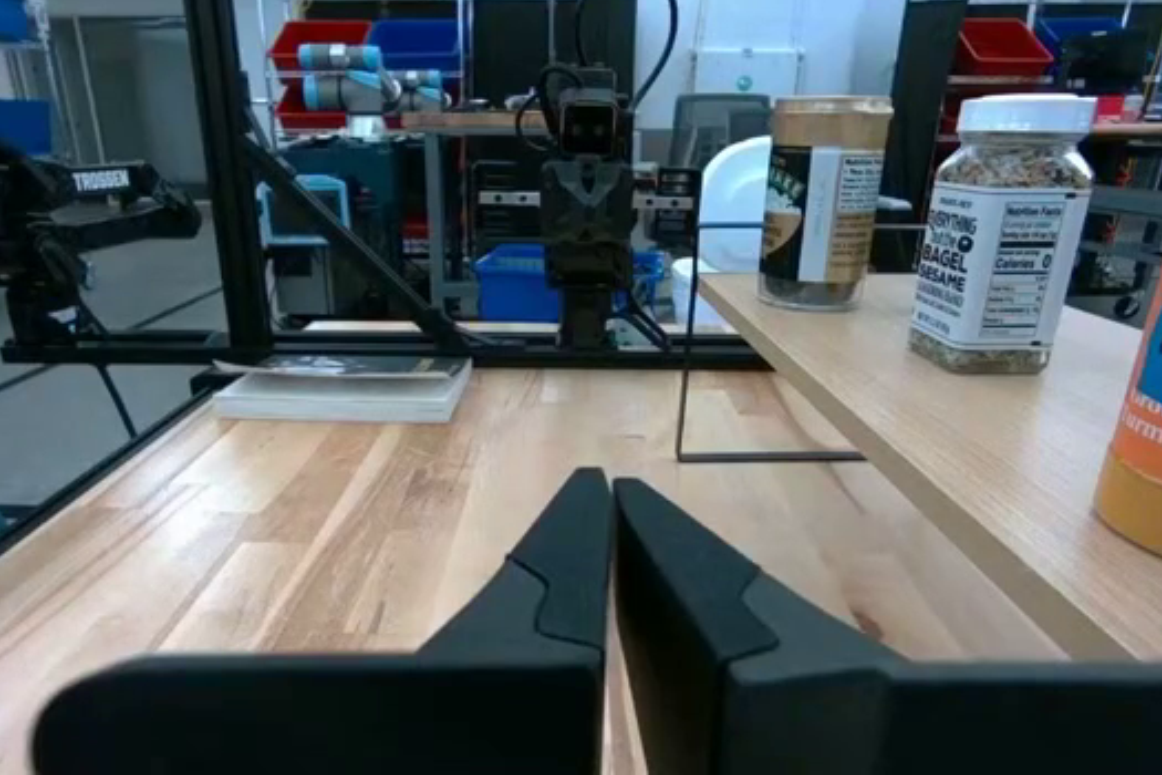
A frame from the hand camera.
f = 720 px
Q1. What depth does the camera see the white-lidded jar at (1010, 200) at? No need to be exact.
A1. 27 centimeters

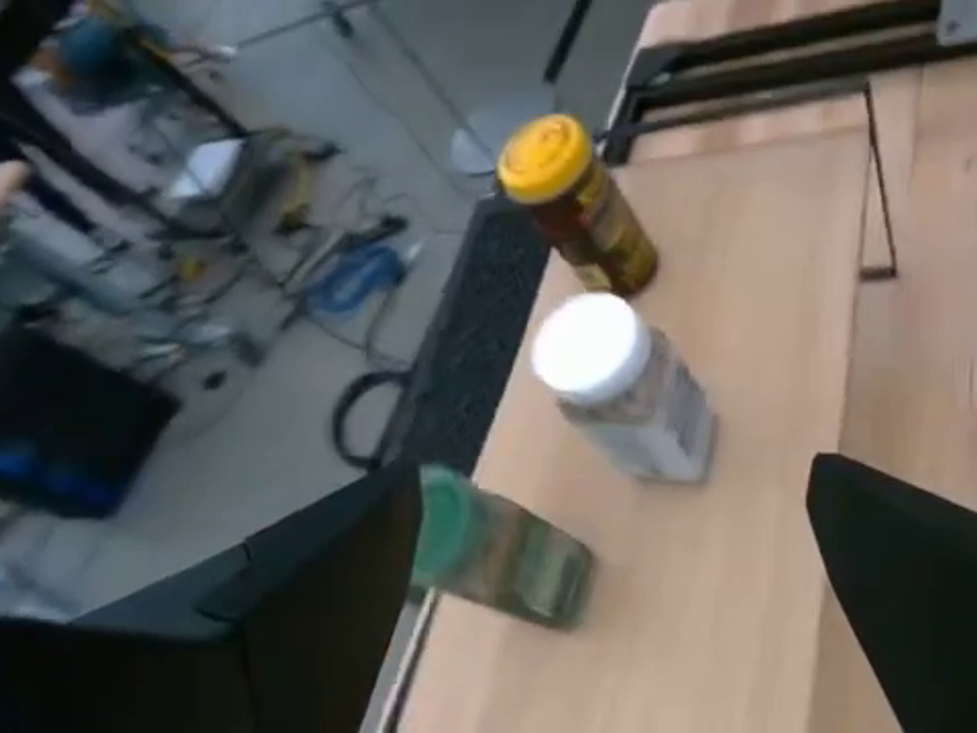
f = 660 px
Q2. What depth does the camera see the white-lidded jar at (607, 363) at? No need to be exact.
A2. 25 centimeters

